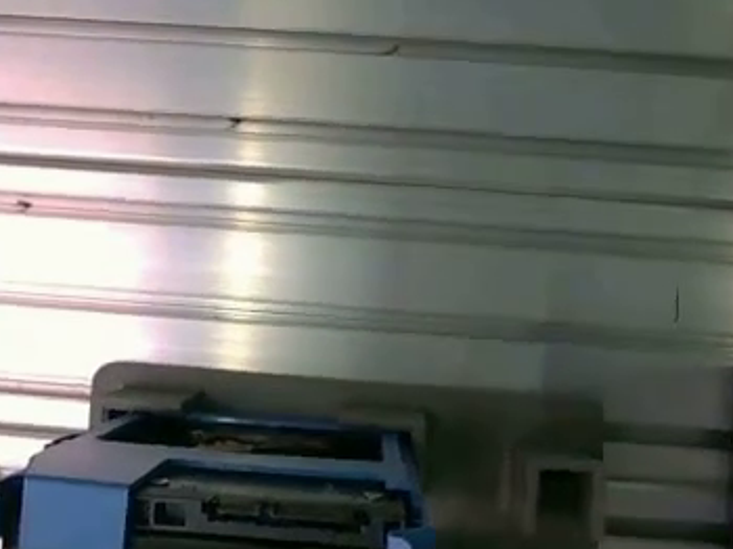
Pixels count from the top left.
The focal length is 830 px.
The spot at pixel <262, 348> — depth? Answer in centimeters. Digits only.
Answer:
36.0
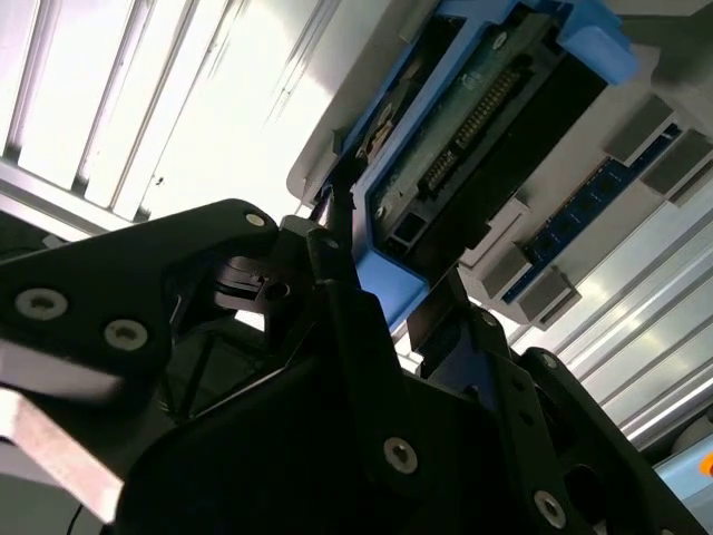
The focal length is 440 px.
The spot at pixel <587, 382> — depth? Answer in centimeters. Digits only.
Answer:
37.5
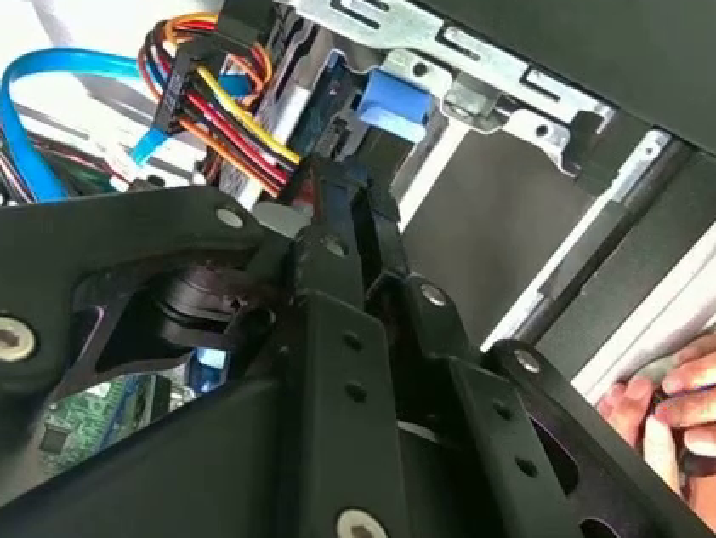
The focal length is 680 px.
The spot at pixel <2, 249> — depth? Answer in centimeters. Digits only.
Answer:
7.7
